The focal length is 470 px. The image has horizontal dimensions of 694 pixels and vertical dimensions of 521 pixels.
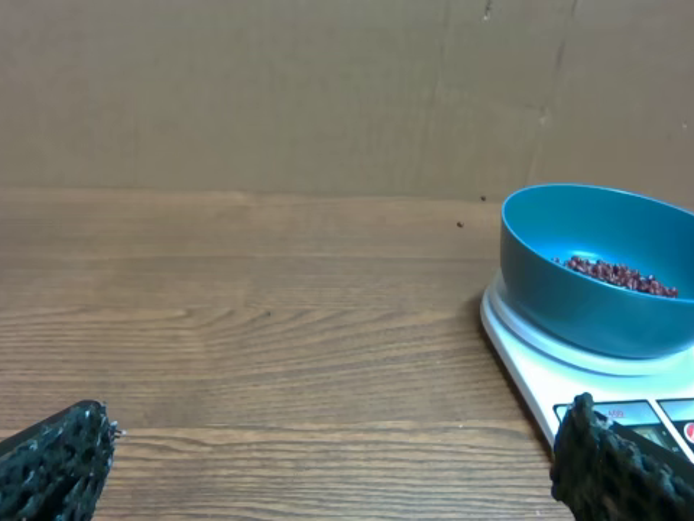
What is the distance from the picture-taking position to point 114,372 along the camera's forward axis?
1.059ft

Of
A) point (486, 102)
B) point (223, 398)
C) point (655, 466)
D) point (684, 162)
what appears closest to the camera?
point (655, 466)

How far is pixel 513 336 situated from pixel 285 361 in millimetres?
169

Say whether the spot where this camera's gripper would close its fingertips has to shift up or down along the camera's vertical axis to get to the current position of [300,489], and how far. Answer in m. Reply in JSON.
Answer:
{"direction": "down", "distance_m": 0.093}

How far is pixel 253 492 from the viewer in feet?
0.837

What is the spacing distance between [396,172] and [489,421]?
0.377m

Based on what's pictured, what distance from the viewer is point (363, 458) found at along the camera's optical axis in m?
0.279

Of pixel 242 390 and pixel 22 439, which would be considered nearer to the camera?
pixel 22 439

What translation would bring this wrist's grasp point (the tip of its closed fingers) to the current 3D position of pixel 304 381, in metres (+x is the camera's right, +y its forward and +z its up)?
(-0.028, 0.233, -0.050)

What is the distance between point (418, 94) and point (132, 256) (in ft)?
1.214

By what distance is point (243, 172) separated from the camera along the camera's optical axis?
59.7 centimetres

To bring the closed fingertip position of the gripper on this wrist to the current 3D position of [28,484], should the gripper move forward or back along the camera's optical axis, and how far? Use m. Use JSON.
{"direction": "back", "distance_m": 0.024}

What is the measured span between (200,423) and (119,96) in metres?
0.416

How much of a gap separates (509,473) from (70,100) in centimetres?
57.9

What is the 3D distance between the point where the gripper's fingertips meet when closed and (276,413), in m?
0.222

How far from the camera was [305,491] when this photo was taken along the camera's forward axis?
0.847ft

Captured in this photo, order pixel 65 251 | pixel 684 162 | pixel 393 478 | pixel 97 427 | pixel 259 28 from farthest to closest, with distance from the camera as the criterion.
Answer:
1. pixel 684 162
2. pixel 259 28
3. pixel 65 251
4. pixel 393 478
5. pixel 97 427

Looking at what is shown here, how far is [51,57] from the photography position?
1.669 ft

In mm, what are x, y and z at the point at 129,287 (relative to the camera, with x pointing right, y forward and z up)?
(-191, 410, -24)

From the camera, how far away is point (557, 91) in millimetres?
576

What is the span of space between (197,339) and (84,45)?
372mm

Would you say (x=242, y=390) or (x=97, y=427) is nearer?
(x=97, y=427)

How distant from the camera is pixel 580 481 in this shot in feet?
0.297

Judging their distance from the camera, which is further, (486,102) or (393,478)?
(486,102)

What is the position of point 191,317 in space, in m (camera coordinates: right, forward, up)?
(-0.126, 0.380, -0.046)

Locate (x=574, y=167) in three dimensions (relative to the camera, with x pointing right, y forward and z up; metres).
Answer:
(0.305, 0.630, 0.125)

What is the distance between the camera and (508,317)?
1.143 feet
